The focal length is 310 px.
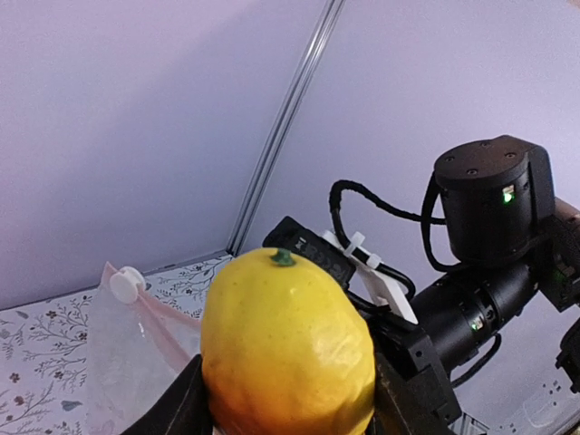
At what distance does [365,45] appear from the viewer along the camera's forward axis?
2.027 ft

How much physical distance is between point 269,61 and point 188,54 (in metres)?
0.21

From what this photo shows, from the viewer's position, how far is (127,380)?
1.291 ft

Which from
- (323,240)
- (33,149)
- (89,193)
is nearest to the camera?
(323,240)

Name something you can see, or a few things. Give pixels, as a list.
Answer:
- white zipper slider (127,284)

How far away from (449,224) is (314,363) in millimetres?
132

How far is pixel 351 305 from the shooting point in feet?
0.28

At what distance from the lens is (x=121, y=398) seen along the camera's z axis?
14.17 inches

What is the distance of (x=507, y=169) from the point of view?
125mm

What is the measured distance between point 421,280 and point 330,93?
468 mm

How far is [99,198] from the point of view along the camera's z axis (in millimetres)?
463

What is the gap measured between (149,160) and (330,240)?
45.3cm

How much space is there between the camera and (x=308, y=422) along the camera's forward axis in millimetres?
69

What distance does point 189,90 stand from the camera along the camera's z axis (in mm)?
497

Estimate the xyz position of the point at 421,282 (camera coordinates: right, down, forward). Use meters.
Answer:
(0.286, 0.147, 0.606)

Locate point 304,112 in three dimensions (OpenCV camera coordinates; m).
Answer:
(0.043, -0.245, 0.725)

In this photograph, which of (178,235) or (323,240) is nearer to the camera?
(323,240)

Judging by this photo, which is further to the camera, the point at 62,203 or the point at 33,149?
the point at 62,203
